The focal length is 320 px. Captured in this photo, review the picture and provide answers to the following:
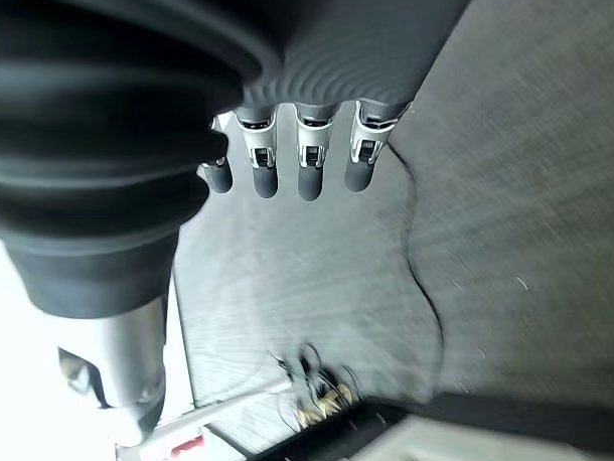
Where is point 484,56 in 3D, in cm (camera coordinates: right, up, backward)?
(35.1, 34.3, -66.6)

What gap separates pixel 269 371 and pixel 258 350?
0.129m

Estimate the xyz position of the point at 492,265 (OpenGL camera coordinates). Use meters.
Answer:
(0.377, -0.073, -0.667)

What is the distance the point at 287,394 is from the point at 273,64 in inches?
57.06

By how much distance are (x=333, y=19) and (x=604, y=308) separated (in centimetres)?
69.4

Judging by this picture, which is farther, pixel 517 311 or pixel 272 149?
pixel 517 311

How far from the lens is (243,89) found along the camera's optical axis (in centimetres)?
6.4

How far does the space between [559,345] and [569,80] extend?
18.06 inches

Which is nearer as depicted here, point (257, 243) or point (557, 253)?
point (557, 253)

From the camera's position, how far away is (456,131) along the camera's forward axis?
0.716 metres

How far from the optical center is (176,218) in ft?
0.217

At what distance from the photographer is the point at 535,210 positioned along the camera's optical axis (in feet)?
1.987

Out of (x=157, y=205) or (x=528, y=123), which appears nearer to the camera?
(x=157, y=205)

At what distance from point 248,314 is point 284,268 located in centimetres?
46.1

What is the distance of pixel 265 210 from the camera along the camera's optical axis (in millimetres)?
1404

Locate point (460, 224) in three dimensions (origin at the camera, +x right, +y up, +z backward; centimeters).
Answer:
(33.5, 1.0, -71.7)

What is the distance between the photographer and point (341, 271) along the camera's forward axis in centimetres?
102.3

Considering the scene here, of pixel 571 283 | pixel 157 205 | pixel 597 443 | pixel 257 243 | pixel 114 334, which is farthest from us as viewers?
pixel 257 243

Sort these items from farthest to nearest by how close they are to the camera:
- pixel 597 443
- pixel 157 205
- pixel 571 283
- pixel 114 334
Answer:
pixel 571 283 → pixel 597 443 → pixel 114 334 → pixel 157 205

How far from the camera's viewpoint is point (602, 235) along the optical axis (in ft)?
1.752

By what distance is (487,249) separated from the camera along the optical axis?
0.673 meters

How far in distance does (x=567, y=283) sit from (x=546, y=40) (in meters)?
0.424

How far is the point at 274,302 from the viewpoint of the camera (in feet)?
4.526
